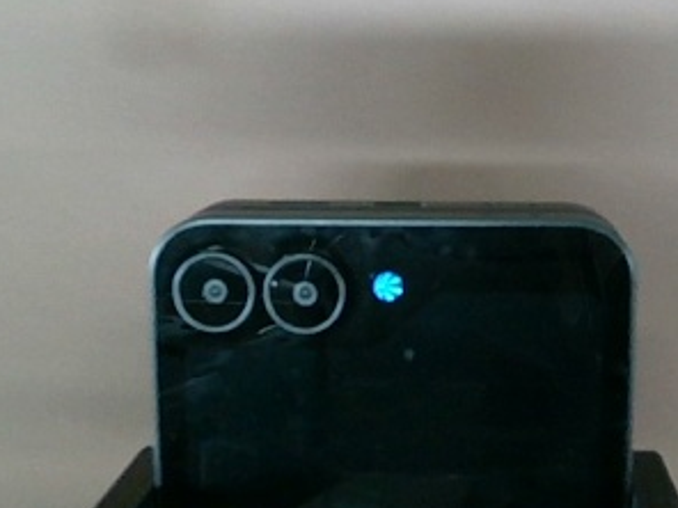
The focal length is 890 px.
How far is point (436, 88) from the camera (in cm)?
22.5
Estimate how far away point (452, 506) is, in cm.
13.1
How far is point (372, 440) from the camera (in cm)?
13.0
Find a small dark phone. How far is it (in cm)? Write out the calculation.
Pixel: (395, 378)
Edges: (159, 445), (628, 445)
Apparent size = 628 - 159 = 469 px
Physical size: about 6.9 cm
Distance from the camera = focal length * physical size / apparent size = 890 * 6.9 / 469 = 13.1 cm
